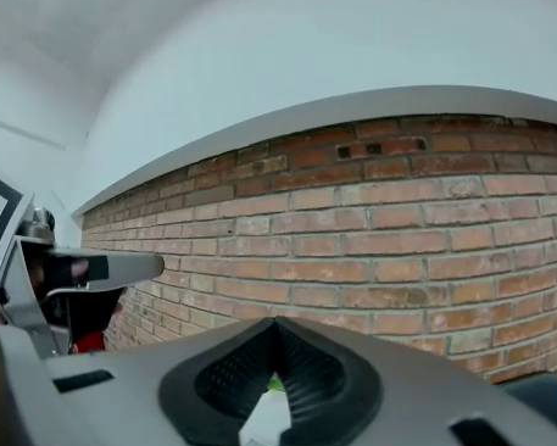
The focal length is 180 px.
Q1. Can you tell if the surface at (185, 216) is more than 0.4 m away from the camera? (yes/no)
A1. Yes.

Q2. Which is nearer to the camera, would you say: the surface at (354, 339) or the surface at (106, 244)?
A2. The surface at (354, 339).

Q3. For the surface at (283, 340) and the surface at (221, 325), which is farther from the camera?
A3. The surface at (221, 325).

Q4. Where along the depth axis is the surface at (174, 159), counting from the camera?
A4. 0.534 m.

